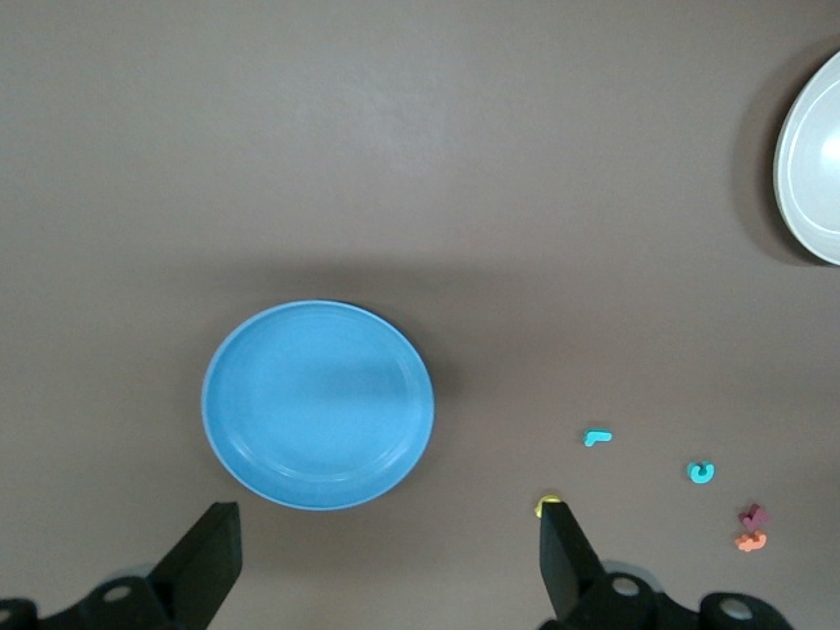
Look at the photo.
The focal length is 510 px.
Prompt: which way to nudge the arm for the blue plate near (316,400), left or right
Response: In this image, the blue plate near (316,400) sits on the gripper's left.

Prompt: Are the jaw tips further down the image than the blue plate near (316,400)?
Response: Yes.

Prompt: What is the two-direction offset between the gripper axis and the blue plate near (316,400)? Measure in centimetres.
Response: To center the blue plate near (316,400) on the tool axis, the gripper moves 9 centimetres left and 4 centimetres down.

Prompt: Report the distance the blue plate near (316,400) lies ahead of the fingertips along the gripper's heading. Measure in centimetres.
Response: Along the tool axis, the blue plate near (316,400) sits beyond the tool tip by 29 centimetres.

